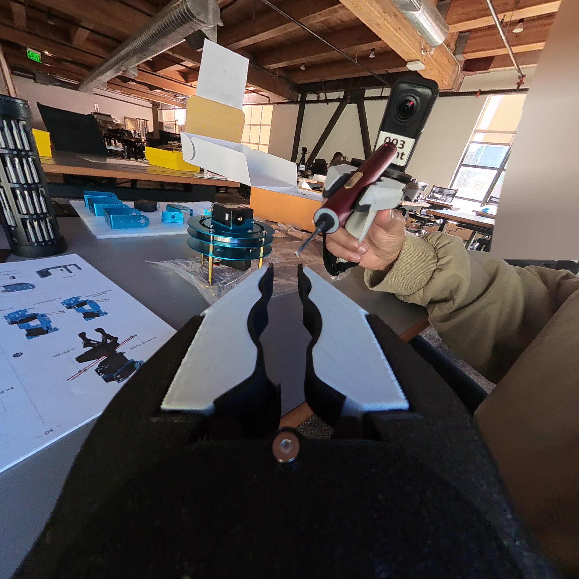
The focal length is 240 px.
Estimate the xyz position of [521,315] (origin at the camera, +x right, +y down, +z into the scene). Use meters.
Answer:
(0.295, 0.034, 0.309)

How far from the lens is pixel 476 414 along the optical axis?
0.305m

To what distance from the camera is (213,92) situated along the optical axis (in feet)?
4.052

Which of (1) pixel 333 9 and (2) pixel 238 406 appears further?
(1) pixel 333 9

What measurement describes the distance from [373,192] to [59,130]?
8.113ft

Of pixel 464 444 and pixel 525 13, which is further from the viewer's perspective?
pixel 525 13

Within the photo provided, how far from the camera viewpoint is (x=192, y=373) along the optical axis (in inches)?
2.81

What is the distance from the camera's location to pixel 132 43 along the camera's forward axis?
4920 millimetres

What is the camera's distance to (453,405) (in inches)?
2.51

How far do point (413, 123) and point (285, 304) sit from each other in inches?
9.71

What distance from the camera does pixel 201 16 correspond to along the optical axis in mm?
3382

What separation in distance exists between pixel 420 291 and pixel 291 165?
825 millimetres

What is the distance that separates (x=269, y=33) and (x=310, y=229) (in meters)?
6.300

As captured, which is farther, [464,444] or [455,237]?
[455,237]

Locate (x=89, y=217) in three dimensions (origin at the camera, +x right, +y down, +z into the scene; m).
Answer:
(-0.398, -0.144, 0.484)

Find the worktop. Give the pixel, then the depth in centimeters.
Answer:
(150, 271), 34.2 centimeters

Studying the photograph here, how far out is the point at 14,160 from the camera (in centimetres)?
28.1

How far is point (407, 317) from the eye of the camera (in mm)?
347

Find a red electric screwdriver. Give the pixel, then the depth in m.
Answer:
(353, 188), 0.184 m
